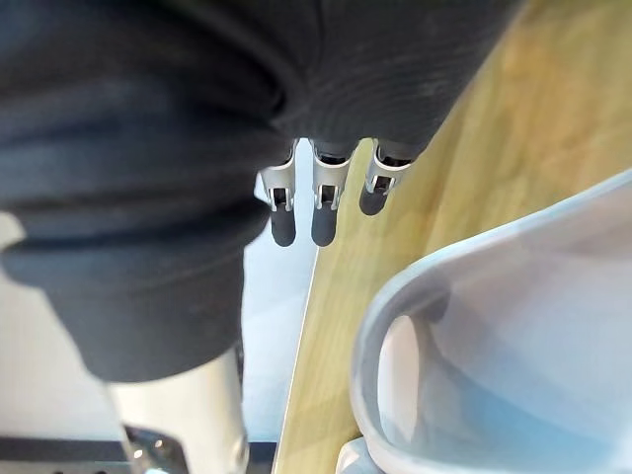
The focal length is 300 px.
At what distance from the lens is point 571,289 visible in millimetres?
93

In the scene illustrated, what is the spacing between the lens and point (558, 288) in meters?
0.094

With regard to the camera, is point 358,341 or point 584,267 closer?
point 584,267

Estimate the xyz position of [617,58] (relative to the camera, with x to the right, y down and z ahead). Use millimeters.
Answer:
(111, -69, 102)

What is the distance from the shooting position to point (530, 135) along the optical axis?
0.126 m

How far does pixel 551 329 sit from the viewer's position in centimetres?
9.5

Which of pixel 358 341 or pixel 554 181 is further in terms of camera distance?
pixel 358 341

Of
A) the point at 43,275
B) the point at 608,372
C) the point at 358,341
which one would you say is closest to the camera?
the point at 43,275

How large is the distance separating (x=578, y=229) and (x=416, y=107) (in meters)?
0.073

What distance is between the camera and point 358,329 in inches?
6.61

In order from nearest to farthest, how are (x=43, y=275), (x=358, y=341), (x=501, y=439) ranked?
(x=43, y=275) → (x=501, y=439) → (x=358, y=341)

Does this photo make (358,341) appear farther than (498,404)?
Yes

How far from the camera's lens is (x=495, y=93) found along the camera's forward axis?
138 mm

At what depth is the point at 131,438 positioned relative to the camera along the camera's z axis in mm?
57

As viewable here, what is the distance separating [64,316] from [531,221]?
0.132 metres

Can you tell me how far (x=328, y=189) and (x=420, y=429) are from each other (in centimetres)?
11.5

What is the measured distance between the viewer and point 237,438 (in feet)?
0.213

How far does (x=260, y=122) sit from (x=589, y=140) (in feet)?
0.434

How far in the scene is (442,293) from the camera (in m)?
0.126

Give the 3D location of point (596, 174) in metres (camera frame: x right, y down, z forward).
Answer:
(0.109, -0.029, 0.111)

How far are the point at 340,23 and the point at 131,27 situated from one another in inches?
1.09

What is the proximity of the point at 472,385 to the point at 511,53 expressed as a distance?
0.471 feet

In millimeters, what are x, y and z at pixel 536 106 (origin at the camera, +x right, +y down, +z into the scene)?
(96, -60, 124)
